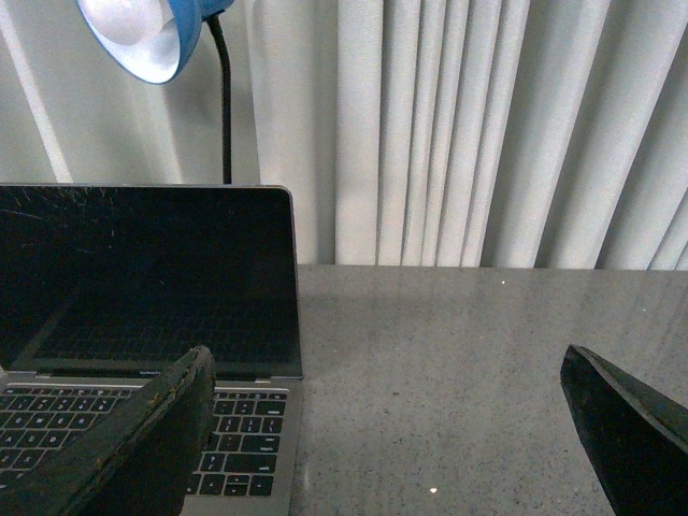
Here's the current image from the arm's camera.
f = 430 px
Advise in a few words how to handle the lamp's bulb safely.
Let it cool before touching.
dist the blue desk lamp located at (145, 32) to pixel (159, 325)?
25.1 cm.
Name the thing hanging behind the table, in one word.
Curtain
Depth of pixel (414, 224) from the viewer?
59.5 cm.
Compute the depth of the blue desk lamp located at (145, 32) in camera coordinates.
34.5 cm.
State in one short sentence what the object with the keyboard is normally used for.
It is used for computing tasks such as typing, browsing and watching videos.
